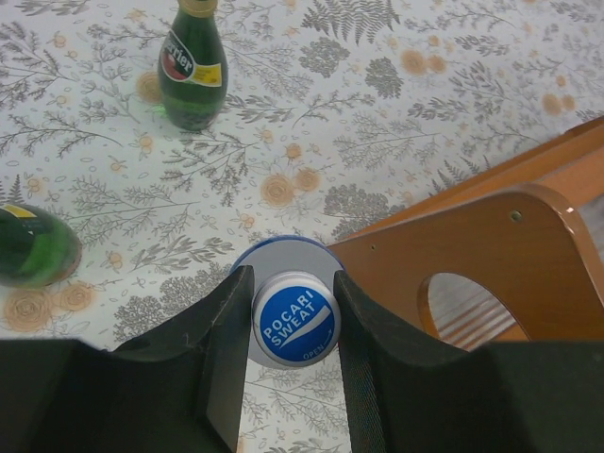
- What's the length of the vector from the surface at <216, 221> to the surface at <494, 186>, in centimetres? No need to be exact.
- Roughly 28 centimetres in a straight line.
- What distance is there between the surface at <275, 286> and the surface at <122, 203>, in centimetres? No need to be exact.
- ~32 centimetres
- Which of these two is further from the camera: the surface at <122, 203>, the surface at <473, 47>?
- That's the surface at <473, 47>.
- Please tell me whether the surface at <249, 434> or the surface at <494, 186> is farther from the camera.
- the surface at <249, 434>
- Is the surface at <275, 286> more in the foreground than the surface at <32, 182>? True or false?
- true
